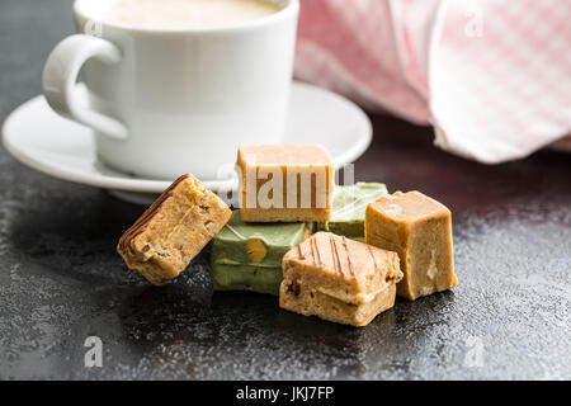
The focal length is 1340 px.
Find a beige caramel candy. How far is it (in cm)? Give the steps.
Location: (339, 279)
Edges: (283, 275), (400, 279)
Apparent size = √((400 - 283)² + (279 - 275)²) = 117 px
True size ≈ 3.2 cm
Distance from the camera = focal length · true size / apparent size = 1340 · 3.2 / 117 = 36.6 cm
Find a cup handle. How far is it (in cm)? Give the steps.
Location: (67, 78)
Edges: (67, 37), (95, 130)
Apparent size = √((95 - 67)² + (130 - 37)²) = 97 px
True size ≈ 2.9 cm
Distance from the camera = focal length · true size / apparent size = 1340 · 2.9 / 97 = 40.1 cm
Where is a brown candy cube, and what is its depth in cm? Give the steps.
Location: (415, 240)
Edges: (390, 196), (442, 289)
Apparent size = √((442 - 390)² + (289 - 196)²) = 107 px
True size ≈ 3.0 cm
Distance from the camera = focal length · true size / apparent size = 1340 · 3.0 / 107 = 37.6 cm
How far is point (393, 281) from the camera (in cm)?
37.0
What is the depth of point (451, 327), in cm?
36.8
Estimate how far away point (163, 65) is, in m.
0.411
